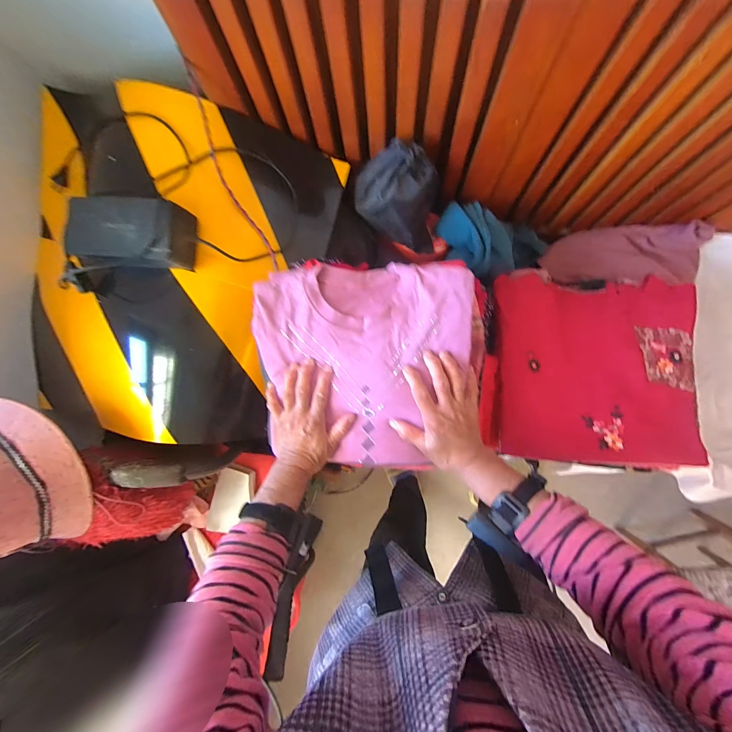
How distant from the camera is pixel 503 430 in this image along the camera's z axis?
50.4 cm

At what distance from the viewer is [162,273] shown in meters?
0.513

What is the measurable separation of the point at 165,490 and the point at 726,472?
107.8 cm

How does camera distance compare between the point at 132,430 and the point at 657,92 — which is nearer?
the point at 657,92

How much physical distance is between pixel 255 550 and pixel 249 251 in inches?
17.64

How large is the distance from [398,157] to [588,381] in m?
0.469

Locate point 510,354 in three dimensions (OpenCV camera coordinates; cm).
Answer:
(23.8, -1.9, 51.2)

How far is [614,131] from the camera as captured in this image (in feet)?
1.526

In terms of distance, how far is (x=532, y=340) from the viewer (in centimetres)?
51.2

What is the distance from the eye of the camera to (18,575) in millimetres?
483

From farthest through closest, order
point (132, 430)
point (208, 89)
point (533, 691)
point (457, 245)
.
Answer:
point (457, 245)
point (132, 430)
point (208, 89)
point (533, 691)

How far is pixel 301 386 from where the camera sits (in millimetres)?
464

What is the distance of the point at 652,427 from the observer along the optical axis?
48.8cm

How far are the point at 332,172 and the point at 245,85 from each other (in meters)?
0.165

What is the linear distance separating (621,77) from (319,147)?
432 millimetres

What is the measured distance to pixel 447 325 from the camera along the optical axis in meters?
0.435

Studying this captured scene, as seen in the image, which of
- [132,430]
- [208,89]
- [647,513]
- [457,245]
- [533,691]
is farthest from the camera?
[647,513]

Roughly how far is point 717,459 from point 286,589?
3.130 feet

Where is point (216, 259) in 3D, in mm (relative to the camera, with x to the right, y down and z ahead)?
(-244, -173, 508)

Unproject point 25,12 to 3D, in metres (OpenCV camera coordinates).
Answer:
(-0.557, -0.578, 0.509)

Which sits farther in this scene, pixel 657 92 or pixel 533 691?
pixel 657 92

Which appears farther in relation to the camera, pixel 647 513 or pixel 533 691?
pixel 647 513

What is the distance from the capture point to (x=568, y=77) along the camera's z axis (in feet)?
1.290
